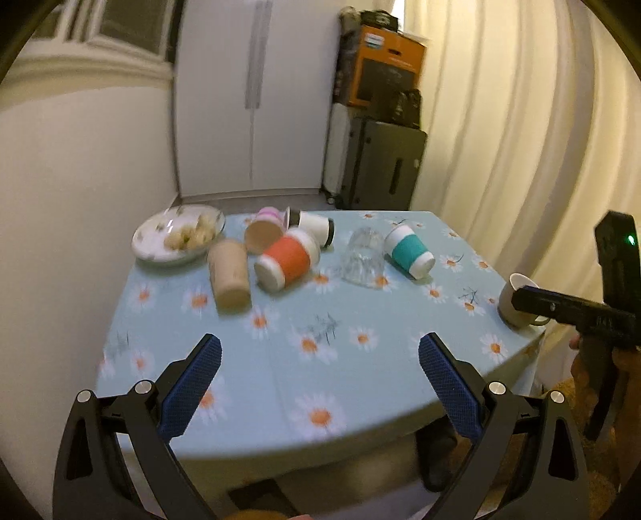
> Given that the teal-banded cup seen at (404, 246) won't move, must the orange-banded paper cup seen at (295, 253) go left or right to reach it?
right
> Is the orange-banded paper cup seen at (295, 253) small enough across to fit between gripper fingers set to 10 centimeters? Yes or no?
yes
